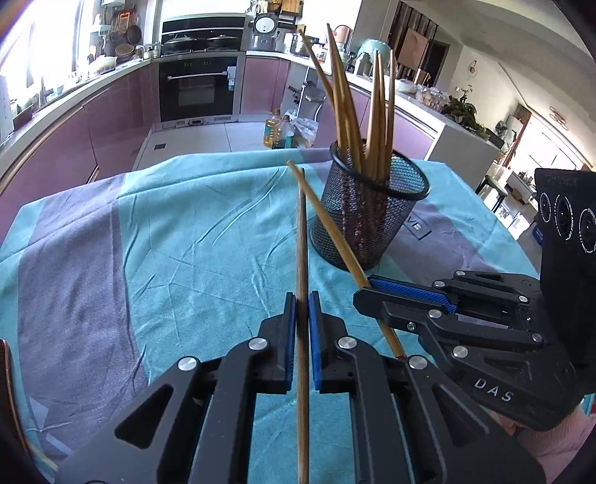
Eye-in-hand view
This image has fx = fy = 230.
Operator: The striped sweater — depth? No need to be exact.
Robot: I don't see a striped sweater.
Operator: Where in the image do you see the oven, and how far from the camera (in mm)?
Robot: (197, 88), 1622 mm
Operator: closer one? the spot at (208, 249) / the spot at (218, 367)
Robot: The spot at (218, 367).
